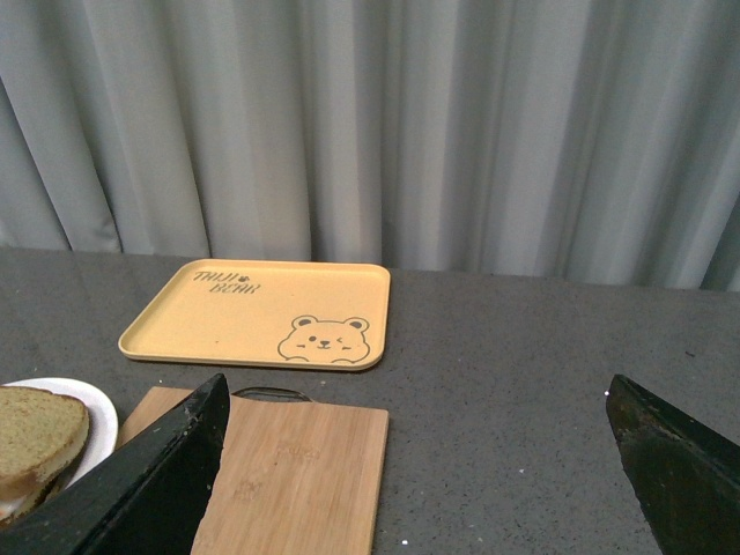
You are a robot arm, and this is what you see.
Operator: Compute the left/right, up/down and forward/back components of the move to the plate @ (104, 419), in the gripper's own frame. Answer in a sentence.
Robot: Measured from the fingertips in the gripper's frame, the plate @ (104, 419) lies 0.248 m left, 0.242 m down and 0.217 m forward.
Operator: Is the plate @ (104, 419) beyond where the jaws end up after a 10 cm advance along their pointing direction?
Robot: yes
